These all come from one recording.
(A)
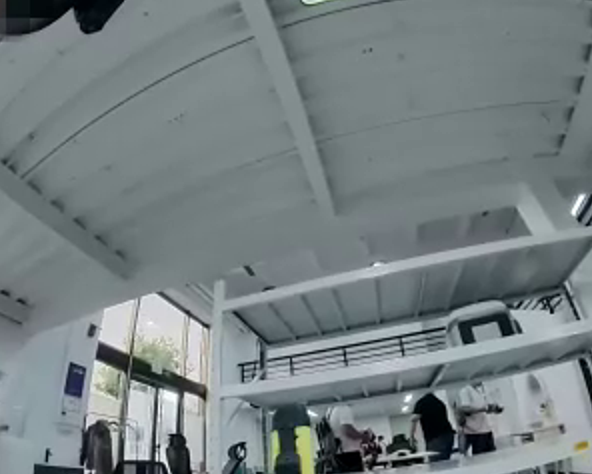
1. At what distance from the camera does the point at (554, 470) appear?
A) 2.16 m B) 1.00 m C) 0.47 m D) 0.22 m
A)
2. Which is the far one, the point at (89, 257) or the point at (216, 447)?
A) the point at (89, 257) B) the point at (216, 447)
A)
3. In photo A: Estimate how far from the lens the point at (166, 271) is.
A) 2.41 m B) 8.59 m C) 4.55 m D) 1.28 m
A)
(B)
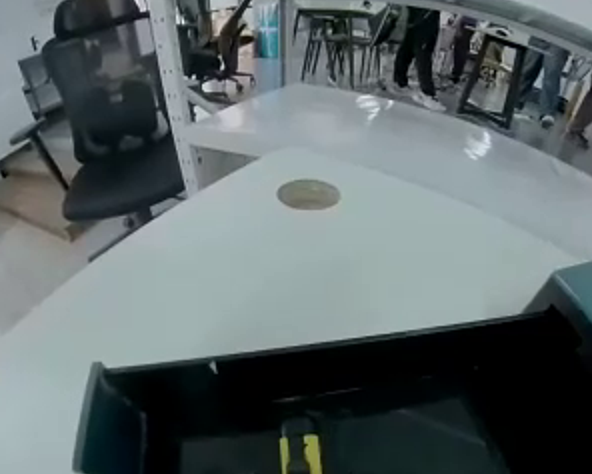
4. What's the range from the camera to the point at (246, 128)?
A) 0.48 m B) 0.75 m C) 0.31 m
B)
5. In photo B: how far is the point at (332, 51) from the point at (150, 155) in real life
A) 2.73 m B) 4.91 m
A)
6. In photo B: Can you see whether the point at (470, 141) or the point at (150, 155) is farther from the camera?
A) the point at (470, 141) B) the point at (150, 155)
B)
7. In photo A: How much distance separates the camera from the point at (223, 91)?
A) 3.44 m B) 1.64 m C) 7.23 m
B)
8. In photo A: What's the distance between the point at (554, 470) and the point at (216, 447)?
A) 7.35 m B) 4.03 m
B)
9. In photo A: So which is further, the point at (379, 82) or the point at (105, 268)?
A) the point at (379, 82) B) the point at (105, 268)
B)
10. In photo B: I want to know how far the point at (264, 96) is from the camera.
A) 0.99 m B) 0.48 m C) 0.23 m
A)
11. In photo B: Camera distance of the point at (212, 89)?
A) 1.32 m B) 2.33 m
B)
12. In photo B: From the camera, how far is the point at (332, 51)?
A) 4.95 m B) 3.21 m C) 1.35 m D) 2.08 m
B)
